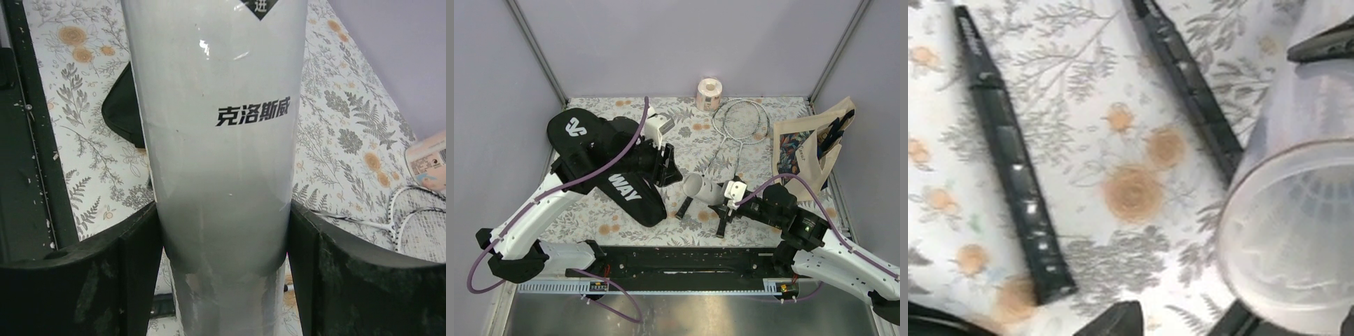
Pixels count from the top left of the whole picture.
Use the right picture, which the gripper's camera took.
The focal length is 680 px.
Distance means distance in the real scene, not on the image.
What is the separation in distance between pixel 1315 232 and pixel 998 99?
302 millimetres

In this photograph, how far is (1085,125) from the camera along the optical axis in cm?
49.0

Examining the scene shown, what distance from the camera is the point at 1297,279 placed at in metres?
0.196

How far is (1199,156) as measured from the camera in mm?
504

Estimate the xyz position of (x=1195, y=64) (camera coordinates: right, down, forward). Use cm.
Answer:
(4.8, -7.3, 49.2)

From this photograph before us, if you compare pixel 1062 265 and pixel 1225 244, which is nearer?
pixel 1225 244

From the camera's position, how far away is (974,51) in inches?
18.15

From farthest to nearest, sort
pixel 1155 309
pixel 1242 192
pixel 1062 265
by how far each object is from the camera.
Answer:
pixel 1155 309, pixel 1062 265, pixel 1242 192

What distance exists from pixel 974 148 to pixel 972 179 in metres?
0.021

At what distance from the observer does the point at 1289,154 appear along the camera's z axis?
176 millimetres

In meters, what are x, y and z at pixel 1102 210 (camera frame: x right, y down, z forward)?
(-0.019, 0.030, 0.482)

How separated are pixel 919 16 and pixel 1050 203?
14.7 centimetres

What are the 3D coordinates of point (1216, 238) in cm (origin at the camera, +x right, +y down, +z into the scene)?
(2.4, 2.0, 19.0)

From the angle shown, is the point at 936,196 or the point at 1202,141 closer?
the point at 936,196

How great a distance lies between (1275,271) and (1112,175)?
29.7 cm

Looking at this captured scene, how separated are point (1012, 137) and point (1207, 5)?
184 mm

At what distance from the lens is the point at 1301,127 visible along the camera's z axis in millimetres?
190

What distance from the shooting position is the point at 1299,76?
0.811ft

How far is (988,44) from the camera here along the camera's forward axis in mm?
485

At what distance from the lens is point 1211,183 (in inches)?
19.82

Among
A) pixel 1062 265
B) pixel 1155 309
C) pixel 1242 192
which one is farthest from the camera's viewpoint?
pixel 1155 309

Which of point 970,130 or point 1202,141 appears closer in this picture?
point 970,130

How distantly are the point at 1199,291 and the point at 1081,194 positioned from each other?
10.9 cm
